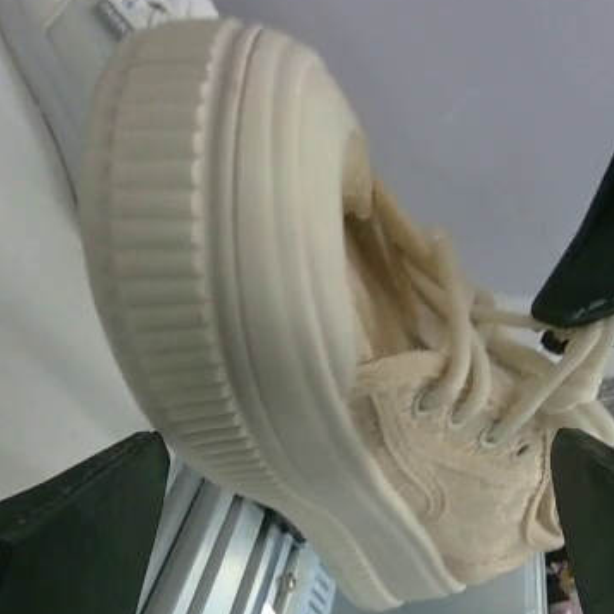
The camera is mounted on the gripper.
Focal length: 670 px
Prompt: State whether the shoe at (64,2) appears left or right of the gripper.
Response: left

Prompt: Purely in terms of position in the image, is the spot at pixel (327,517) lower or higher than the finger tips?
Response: lower

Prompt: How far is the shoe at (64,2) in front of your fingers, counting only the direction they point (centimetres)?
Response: 29.2

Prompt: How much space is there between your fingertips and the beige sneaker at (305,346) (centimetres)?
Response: 3.1

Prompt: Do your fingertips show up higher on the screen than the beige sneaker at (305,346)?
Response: no

